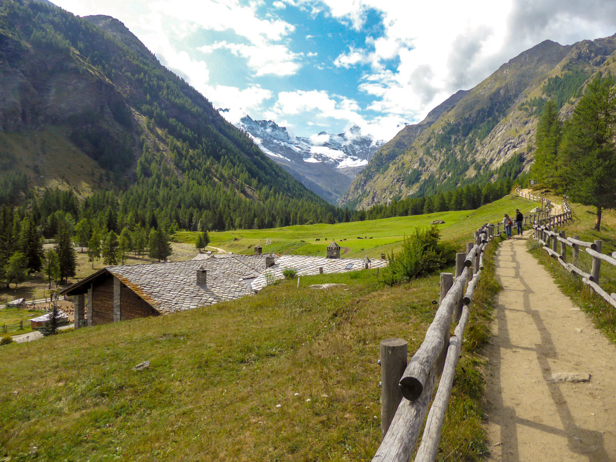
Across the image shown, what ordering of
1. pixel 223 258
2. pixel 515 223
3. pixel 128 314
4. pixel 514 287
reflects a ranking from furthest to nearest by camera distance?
1. pixel 223 258
2. pixel 515 223
3. pixel 128 314
4. pixel 514 287

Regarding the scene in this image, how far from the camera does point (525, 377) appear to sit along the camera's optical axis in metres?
6.01

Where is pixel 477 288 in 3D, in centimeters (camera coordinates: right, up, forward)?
(635, -214, 1134)

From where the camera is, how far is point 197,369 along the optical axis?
11000 mm

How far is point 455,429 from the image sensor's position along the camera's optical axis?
14.9 ft

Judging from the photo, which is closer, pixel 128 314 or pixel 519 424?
pixel 519 424

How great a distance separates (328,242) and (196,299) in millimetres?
55143

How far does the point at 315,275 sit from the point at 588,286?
22.1 meters

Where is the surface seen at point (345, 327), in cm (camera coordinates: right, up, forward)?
(138, -357, 1126)

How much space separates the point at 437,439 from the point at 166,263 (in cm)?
3764

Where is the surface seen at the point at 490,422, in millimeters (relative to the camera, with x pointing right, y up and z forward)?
(2941, -3082, 4887)

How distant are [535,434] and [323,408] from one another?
3.78m

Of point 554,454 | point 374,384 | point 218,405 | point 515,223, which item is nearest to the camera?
point 554,454

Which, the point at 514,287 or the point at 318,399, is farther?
the point at 514,287

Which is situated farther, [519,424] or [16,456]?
[16,456]

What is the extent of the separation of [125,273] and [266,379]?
80.5 feet

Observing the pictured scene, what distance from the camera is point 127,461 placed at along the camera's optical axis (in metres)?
6.73

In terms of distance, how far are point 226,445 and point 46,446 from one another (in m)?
5.27

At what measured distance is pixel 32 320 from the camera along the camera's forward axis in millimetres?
53156

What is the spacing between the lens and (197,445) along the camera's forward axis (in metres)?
6.62

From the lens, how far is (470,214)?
6988cm

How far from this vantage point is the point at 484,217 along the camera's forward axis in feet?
187

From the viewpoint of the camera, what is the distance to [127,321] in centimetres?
2319
